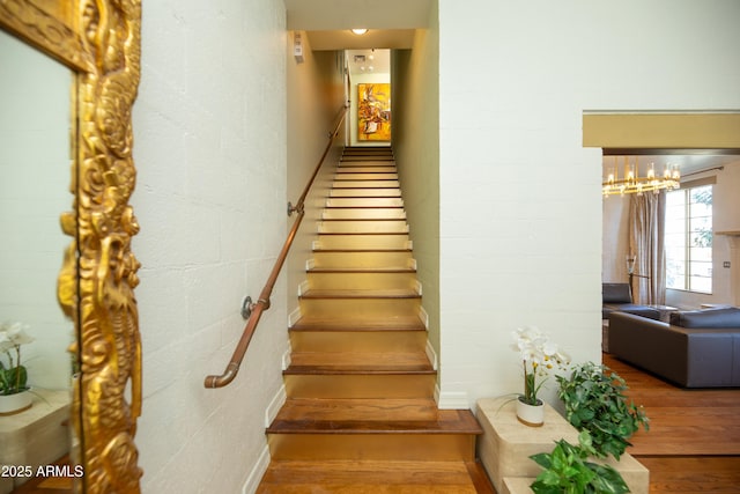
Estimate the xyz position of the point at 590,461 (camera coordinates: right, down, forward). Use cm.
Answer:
(103, 100, 142)

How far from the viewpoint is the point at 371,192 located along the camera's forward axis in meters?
3.97

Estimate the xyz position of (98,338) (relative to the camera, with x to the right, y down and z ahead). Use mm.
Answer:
(-539, 182, 605)

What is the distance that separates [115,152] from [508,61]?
6.62 feet

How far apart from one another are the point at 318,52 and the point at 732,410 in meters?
4.84

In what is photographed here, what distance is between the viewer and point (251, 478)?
1422 millimetres

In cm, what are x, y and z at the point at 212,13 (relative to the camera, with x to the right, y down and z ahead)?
(-57, -85, 111)

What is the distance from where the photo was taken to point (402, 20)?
7.09 ft

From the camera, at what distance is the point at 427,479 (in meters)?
1.54

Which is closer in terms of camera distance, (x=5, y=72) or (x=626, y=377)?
(x=5, y=72)

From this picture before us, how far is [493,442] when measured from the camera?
1540 mm

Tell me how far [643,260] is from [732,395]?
507cm

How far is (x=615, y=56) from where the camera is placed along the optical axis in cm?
182

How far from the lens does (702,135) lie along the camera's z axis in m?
1.86

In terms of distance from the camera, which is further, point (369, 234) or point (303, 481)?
point (369, 234)

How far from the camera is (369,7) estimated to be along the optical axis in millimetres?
2043

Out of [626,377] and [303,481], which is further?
[626,377]

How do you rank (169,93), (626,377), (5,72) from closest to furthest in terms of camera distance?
(5,72) → (169,93) → (626,377)

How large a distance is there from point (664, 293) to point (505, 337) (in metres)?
7.15

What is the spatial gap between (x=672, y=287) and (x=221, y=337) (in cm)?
890

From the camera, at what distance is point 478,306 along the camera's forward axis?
72.2 inches

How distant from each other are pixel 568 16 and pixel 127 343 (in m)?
2.61

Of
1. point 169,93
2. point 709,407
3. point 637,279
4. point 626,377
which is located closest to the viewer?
point 169,93
